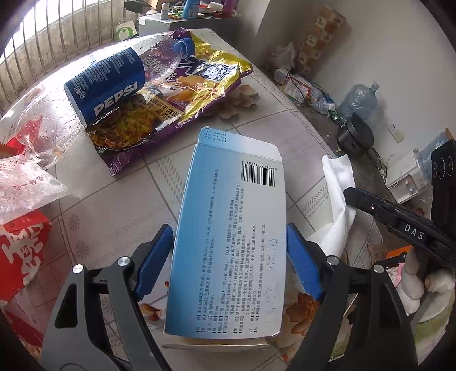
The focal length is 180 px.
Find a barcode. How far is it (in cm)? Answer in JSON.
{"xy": [254, 173], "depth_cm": 12.6}
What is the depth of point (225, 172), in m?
0.121
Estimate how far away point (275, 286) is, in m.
0.093
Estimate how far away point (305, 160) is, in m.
0.189
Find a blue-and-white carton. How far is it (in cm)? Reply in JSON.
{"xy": [227, 281], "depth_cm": 8.8}
